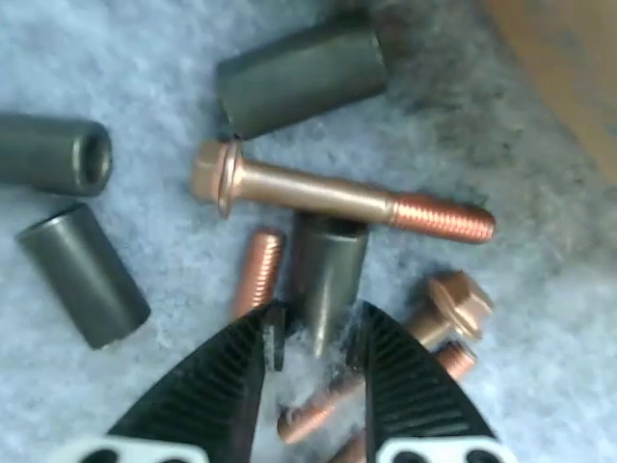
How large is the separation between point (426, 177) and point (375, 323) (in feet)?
0.133

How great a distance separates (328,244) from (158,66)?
5.9 cm

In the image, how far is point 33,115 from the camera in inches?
4.27

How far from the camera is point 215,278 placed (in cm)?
12.3

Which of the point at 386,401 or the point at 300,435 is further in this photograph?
the point at 300,435

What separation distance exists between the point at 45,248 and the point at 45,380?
0.181 ft

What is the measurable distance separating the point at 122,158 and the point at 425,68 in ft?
0.259

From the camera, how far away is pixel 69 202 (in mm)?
116

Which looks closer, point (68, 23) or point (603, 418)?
point (68, 23)

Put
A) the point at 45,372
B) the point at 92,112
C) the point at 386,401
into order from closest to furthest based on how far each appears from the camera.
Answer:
the point at 386,401
the point at 92,112
the point at 45,372

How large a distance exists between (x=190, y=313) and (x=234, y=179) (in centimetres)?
4.8

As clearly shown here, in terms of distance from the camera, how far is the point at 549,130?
4.32 inches

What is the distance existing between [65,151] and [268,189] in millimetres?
45

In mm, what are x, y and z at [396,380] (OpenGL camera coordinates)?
(16, -32, -93)

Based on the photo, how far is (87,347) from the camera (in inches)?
5.11

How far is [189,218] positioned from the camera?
0.117 m

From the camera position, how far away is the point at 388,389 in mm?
90

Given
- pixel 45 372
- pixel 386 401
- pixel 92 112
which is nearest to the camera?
pixel 386 401

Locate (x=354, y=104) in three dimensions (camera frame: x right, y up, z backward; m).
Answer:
(0.009, 0.031, -0.108)

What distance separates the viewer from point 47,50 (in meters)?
0.104

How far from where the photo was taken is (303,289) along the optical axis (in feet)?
0.352

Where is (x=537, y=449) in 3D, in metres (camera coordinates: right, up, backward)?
(0.071, -0.071, -0.142)

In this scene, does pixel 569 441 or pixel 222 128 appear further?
pixel 569 441
